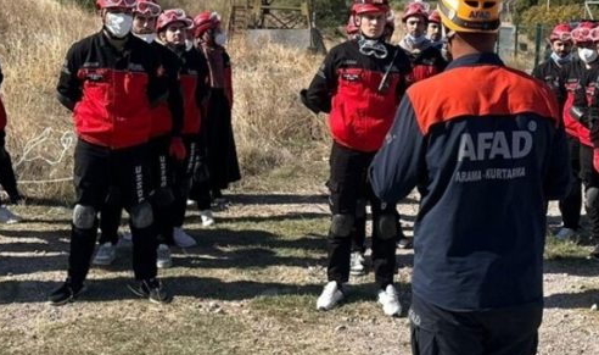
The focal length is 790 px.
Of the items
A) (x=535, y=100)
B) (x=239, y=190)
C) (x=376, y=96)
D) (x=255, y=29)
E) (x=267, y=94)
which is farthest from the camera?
(x=255, y=29)

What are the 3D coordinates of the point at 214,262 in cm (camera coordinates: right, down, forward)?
(-67, 68, 658)

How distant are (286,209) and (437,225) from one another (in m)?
5.88

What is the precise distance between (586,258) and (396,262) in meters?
1.79

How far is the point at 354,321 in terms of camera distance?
5288mm

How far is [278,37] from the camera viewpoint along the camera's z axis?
22400mm

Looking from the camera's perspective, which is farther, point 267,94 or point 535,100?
point 267,94

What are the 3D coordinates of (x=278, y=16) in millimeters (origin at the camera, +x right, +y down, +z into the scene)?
(-719, -5523, 26758)

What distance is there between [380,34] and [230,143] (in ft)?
11.8

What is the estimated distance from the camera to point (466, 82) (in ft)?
8.25

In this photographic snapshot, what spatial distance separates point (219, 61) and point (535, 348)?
581cm

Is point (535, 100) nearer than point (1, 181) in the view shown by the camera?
Yes

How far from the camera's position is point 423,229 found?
2.70 m

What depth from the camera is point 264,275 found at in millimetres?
6261

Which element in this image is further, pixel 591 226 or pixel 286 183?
pixel 286 183

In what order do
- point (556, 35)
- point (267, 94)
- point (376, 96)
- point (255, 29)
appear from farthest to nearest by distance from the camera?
point (255, 29) → point (267, 94) → point (556, 35) → point (376, 96)

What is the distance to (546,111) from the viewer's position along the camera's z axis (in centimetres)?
260

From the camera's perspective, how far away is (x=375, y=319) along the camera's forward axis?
532 cm

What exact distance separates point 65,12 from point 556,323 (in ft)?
54.2

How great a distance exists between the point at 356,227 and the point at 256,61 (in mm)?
11049

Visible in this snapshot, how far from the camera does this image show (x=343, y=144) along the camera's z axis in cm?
531

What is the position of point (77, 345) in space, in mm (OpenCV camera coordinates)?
(-1287, 968, 4864)

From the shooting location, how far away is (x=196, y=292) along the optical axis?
5841 millimetres
